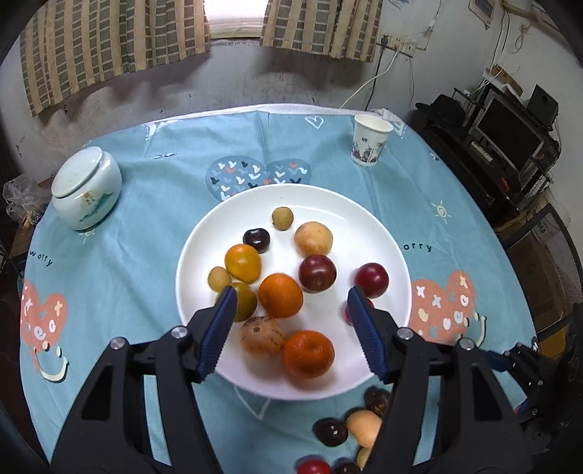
distance from the spot at pixel (176, 213) to the spot at pixel (387, 210)? (in cm) Just the number.
Answer:
31.6
Tell me the distance between the camera and the spot at pixel (198, 298). (in cm) Just the number.
Answer:
20.7
Measure the straight-line distance from the spot at pixel (198, 298) to the spot at pixel (156, 88). (in cm) Just the number.
Answer:
91.5
Is the separation between the spot at pixel (387, 210) and the camera under 60 cm?
Answer:
yes
I'd like to know the distance between the spot at pixel (414, 251) and the spot at pixel (373, 113). (in cm) Just the number.
Answer:
44.1
Between the spot at pixel (165, 296) and the spot at pixel (414, 251), which is nearer the lens?
Answer:
spot at pixel (165, 296)
The spot at pixel (176, 213) vs the spot at pixel (156, 88), which is nearer the lens?
Answer:
spot at pixel (176, 213)
Depth estimate for the spot at pixel (373, 113), please. (in cm) Just the number.
Answer:
54.0
